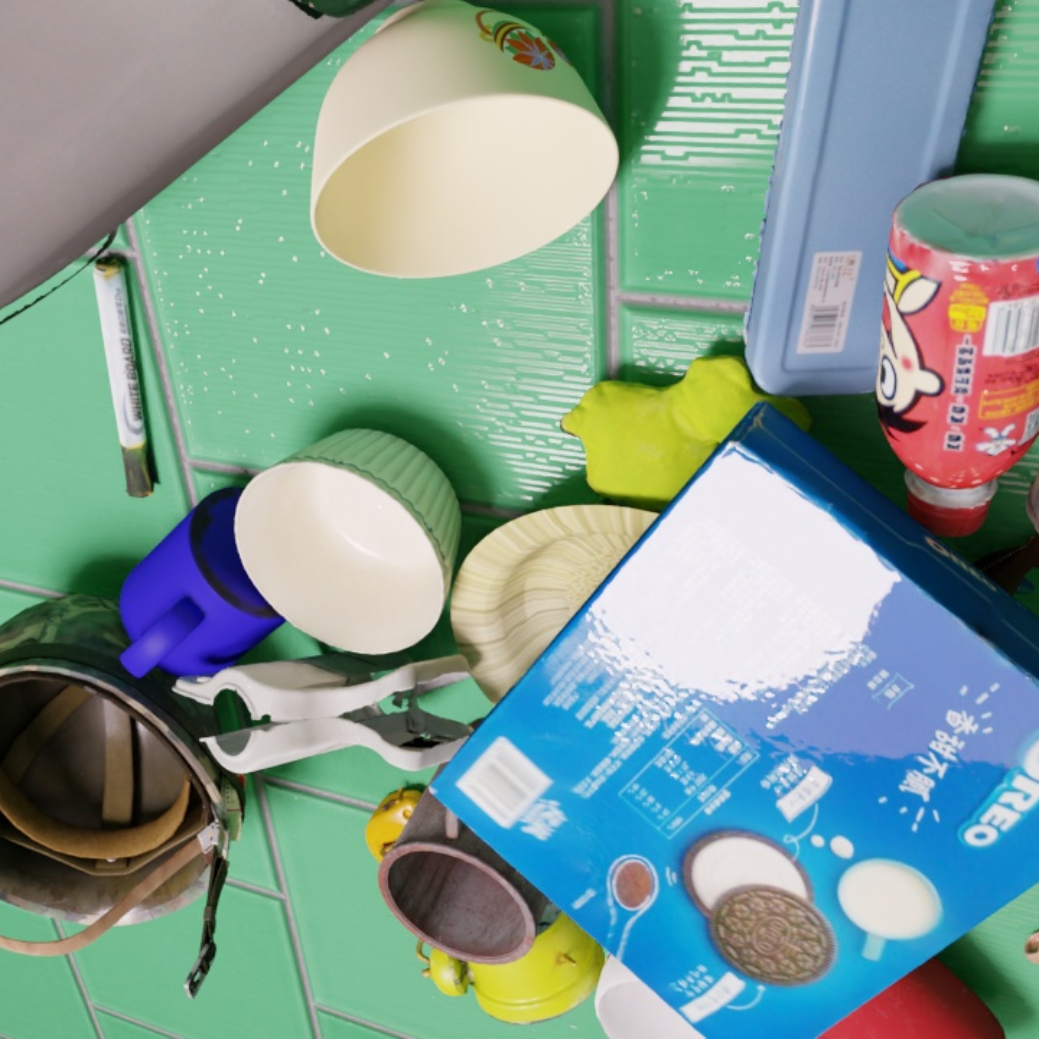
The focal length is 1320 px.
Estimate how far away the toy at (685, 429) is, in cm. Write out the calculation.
Opposite edges: (610, 499), (796, 399)
Physical span across the line of sight ≈ 9.2 cm
Span in pixels = sqrt((796 - 610)^2 + (499 - 399)^2) = 211 px
Depth = focal length * physical span / span in pixels = 1320 * 9.2 / 211 = 57.6 cm
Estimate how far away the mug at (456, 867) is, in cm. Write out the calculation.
Opposite edges: (396, 838), (524, 954)
Physical span across the line of sight ≈ 9.5 cm
Span in pixels = sqrt((524 - 396)^2 + (954 - 838)^2) = 173 px
Depth = focal length * physical span / span in pixels = 1320 * 9.5 / 173 = 72.5 cm
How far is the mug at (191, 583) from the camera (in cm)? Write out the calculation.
Opposite edges: (211, 493), (210, 675)
Physical span across the line of sight ≈ 9.9 cm
Span in pixels = sqrt((211 - 210)^2 + (675 - 493)^2) = 182 px
Depth = focal length * physical span / span in pixels = 1320 * 9.9 / 182 = 71.8 cm
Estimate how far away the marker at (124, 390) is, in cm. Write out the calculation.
Opposite edges: (107, 253), (139, 497)
Physical span across the line of sight ≈ 13.4 cm
Span in pixels = sqrt((139 - 107)^2 + (497 - 253)^2) = 246 px
Depth = focal length * physical span / span in pixels = 1320 * 13.4 / 246 = 71.9 cm
